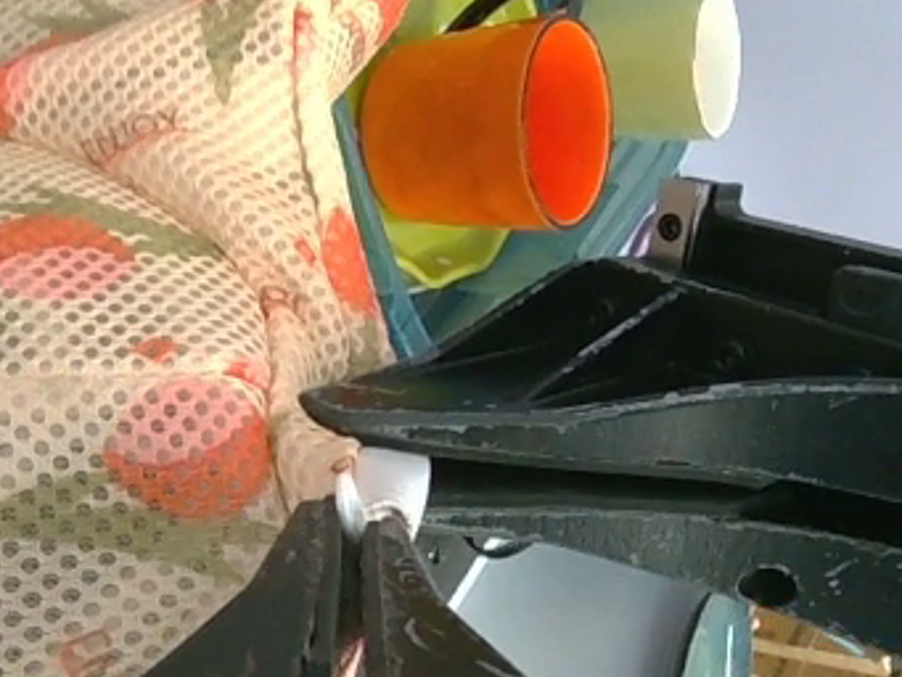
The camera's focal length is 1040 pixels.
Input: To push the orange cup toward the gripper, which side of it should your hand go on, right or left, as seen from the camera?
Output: right
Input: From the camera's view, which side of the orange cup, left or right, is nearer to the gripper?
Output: left
